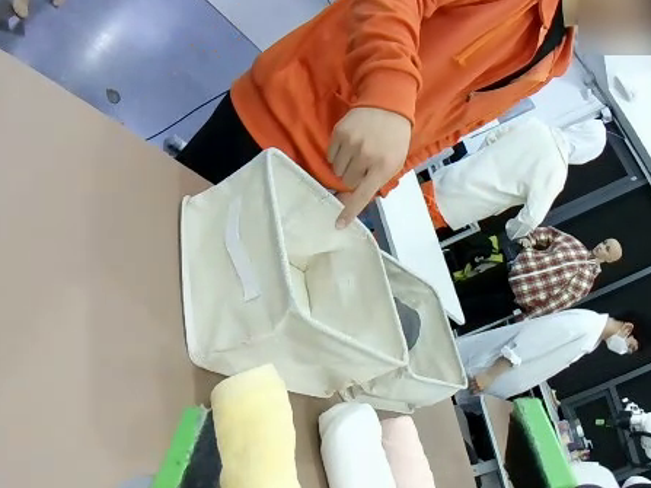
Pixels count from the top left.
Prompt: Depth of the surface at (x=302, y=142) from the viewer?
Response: It's 845 mm away.

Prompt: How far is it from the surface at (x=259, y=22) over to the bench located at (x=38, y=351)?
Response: Best guess: 3407 mm.

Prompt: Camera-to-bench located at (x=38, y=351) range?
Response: Estimated at 370 mm.

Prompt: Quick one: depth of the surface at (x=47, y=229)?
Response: Close to 429 mm.

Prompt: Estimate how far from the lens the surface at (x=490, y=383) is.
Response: It's roughly 2087 mm from the lens.

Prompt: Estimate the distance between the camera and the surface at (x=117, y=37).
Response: 2066 mm from the camera.

